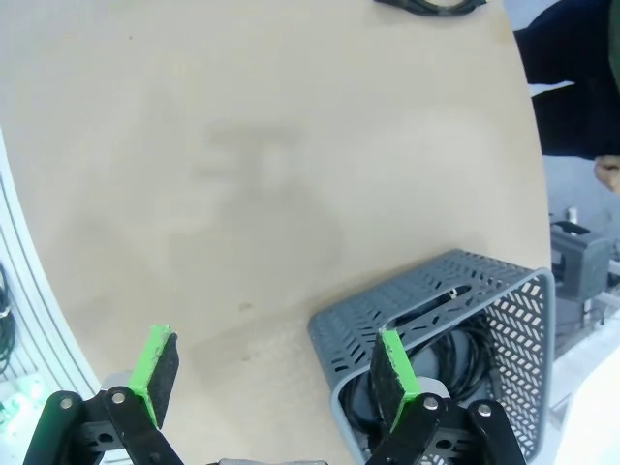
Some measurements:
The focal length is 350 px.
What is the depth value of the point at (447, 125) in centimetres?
Seen from the camera, the point at (447, 125) lies at a depth of 33.7 centimetres.
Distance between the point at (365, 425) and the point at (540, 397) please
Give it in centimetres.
The estimated distance from the point at (540, 397) to the point at (365, 425) is 21.3 centimetres.
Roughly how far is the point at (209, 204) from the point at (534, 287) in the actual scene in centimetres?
A straight line from the point at (209, 204) to the point at (534, 287) would be 31.6 centimetres long.
